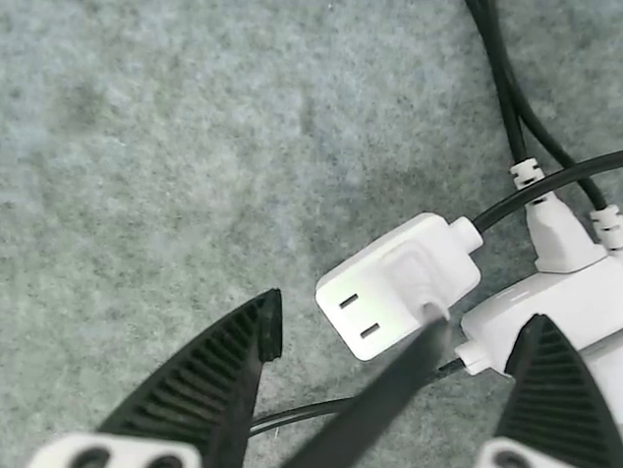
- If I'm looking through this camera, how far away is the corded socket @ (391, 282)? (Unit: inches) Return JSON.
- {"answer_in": 5.6}
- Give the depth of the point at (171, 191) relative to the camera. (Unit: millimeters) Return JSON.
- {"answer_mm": 161}
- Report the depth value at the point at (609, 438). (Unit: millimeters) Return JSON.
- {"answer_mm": 78}
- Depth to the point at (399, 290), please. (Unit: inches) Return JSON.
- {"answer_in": 5.6}
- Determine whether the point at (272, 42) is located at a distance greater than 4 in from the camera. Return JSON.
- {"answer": true}
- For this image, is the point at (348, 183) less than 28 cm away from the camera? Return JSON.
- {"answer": true}
